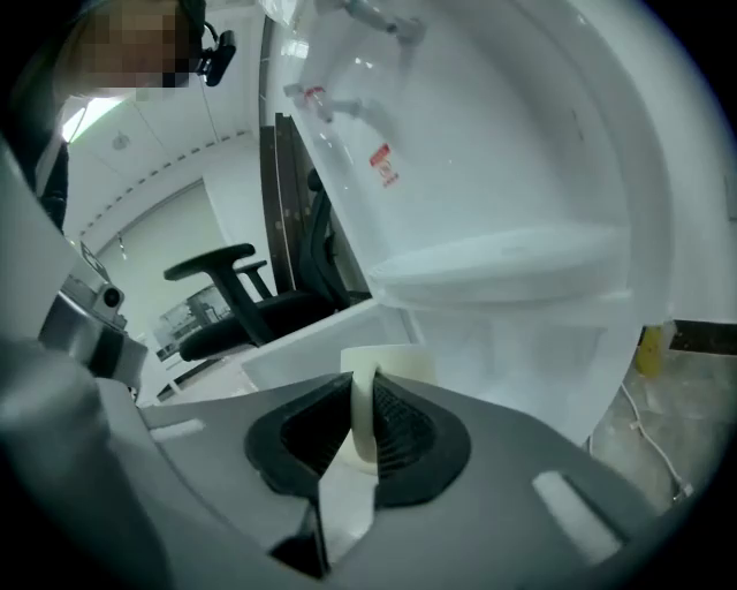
The photo places point [233, 337] at a depth of 15.1 inches.
The real-world distance between point [233, 337] and point [386, 323] is approximately 16.0 inches.
Point [251, 240] sits 78.6 inches from the camera.
